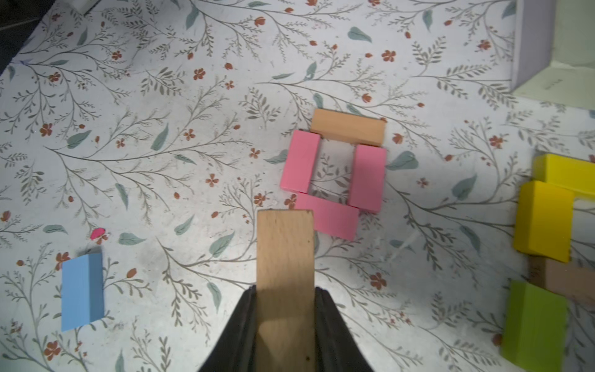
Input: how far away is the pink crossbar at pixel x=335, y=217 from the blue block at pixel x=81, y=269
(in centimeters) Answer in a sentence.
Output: The vector from the blue block at pixel x=81, y=269 to the pink crossbar at pixel x=335, y=217 has a length of 25.5 centimeters.
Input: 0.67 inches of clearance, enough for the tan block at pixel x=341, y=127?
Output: No.
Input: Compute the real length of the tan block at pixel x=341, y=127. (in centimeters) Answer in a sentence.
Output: The actual length of the tan block at pixel x=341, y=127 is close to 7.5 centimeters.
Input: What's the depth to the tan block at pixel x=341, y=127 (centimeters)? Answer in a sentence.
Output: The tan block at pixel x=341, y=127 sits 21.9 centimeters from the camera.
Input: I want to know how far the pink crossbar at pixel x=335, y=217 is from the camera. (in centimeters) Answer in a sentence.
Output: The pink crossbar at pixel x=335, y=217 is at a depth of 19.7 centimeters.
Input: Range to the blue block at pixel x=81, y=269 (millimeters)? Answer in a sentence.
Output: The distance between the lens and the blue block at pixel x=81, y=269 is 206 millimeters.
